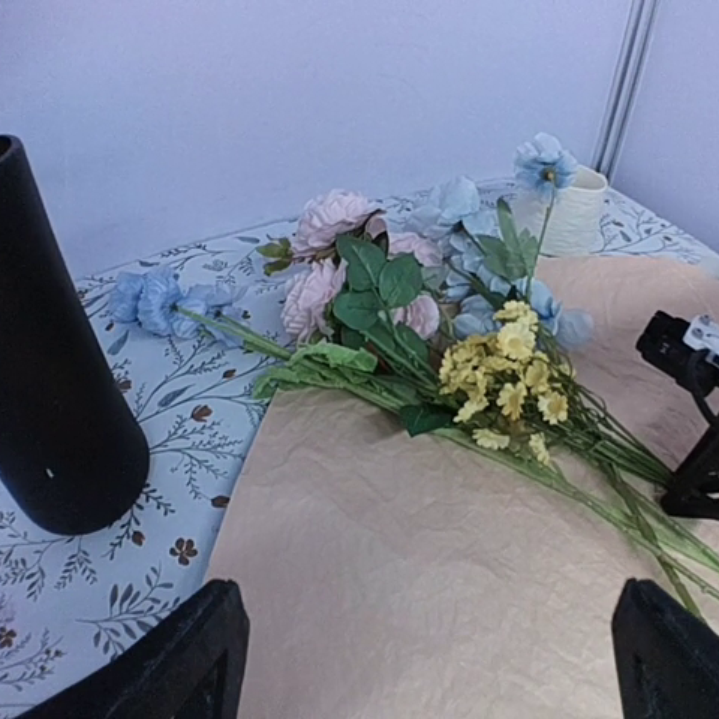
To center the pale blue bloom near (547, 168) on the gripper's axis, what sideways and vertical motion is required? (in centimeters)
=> right by 10.5, then up by 5.2
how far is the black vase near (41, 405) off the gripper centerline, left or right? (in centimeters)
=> left by 17.9
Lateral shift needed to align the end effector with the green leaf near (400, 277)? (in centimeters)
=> left by 2.1
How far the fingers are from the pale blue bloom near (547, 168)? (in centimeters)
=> 41.5
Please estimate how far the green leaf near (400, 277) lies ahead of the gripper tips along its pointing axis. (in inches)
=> 11.1
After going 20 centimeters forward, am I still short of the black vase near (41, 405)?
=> nope
